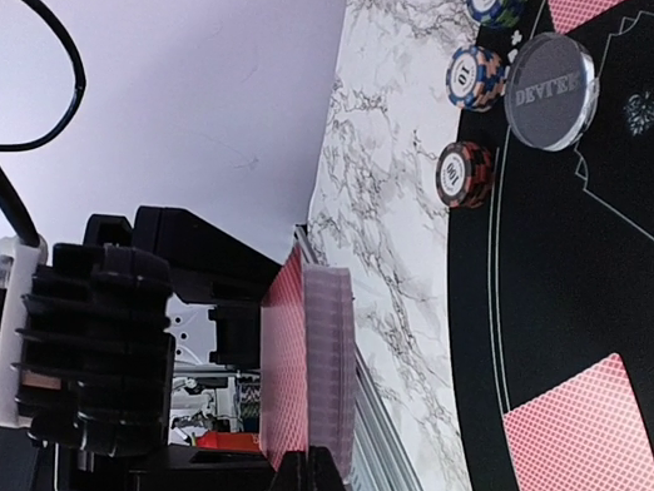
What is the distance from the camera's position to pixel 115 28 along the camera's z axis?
0.481 m

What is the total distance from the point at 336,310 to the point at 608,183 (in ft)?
0.457

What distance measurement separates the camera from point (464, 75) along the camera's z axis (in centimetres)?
23.9

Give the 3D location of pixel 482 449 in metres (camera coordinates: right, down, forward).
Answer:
(0.096, 0.122, 0.231)

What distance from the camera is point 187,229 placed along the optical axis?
0.472ft

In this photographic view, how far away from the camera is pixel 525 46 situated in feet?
0.648

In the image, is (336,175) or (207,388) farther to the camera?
(207,388)

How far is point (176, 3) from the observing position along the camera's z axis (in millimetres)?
486

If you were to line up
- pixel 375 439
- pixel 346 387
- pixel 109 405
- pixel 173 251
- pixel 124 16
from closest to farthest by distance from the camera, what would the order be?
pixel 109 405 → pixel 346 387 → pixel 173 251 → pixel 375 439 → pixel 124 16

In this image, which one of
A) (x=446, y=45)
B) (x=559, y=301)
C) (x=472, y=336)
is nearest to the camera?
(x=559, y=301)

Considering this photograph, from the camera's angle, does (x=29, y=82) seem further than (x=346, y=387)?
Yes

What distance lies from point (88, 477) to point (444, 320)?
0.787 ft

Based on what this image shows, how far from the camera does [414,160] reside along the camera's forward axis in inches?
13.39

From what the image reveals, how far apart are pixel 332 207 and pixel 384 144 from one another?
0.498 feet

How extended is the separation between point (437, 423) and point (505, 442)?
0.077 metres

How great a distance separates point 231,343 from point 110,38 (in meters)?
0.432

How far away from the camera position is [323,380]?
0.097 metres

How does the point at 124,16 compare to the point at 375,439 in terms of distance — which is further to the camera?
the point at 124,16

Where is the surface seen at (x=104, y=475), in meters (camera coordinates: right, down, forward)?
(-0.072, 0.075, 0.114)

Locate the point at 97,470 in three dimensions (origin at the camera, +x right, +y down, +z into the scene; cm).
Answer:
(-7.4, 7.3, 11.3)

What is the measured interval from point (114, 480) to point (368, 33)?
1.487 feet

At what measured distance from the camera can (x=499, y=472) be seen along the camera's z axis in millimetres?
213

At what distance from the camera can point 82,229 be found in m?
0.626
